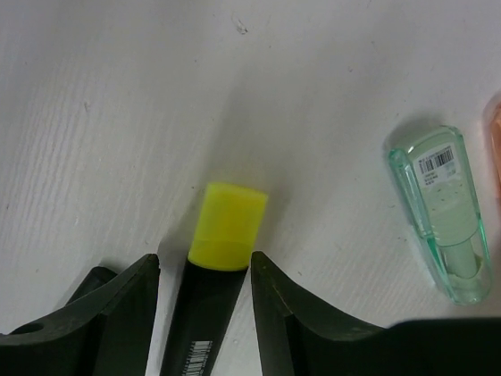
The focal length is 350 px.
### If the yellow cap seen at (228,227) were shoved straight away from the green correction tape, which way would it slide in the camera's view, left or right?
left

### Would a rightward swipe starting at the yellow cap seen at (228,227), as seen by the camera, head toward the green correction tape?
yes

